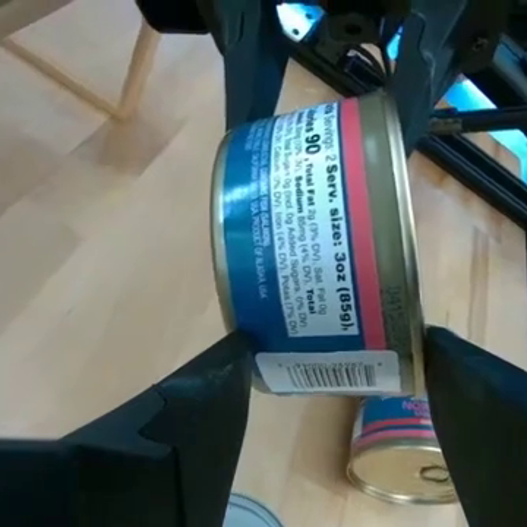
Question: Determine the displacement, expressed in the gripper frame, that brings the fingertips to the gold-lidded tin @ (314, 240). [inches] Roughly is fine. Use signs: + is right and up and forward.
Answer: (+0, +1, +0)

